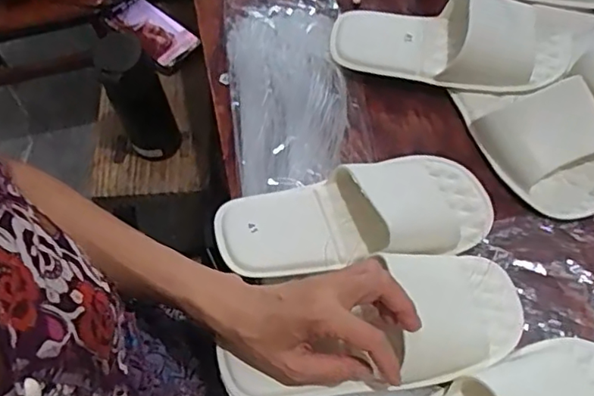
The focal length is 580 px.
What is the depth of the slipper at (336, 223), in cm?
49.7
